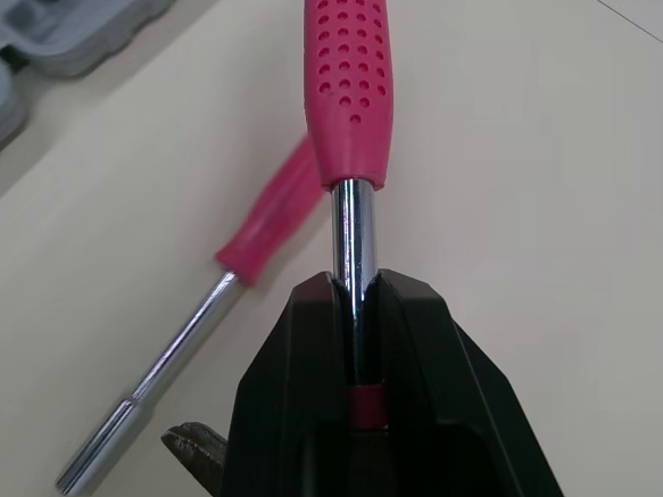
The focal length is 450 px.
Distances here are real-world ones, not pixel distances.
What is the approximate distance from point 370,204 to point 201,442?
62 mm

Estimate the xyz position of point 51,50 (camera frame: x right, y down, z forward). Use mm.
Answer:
(-106, -75, 164)

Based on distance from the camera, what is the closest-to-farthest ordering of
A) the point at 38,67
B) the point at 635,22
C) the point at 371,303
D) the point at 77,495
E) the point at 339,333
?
the point at 339,333
the point at 371,303
the point at 77,495
the point at 38,67
the point at 635,22

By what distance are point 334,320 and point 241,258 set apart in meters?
0.10

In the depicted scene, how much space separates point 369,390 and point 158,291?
0.11 m

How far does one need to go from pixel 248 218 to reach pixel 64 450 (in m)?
0.10

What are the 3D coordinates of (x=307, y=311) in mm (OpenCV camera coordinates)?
(-4, 11, 75)

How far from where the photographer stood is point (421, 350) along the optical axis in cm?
6.4

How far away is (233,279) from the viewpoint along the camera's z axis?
0.540 ft

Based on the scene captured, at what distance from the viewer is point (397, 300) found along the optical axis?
7.6cm

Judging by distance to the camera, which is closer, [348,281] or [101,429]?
[348,281]

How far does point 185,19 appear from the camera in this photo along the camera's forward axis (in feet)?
0.64

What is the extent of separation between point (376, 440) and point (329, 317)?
0.02m

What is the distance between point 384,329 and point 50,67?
0.559 feet

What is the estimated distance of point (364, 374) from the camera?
0.08 meters

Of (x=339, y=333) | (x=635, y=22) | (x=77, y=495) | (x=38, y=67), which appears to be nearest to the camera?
(x=339, y=333)

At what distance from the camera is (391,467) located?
71 mm

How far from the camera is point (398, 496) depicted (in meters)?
0.07

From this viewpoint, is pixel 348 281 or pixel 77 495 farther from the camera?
pixel 77 495

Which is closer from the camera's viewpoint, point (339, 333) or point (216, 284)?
point (339, 333)

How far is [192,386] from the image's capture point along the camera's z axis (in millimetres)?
156

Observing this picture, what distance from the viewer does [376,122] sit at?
0.10 meters

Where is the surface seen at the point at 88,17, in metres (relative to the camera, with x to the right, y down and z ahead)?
(-0.097, -0.092, 0.173)
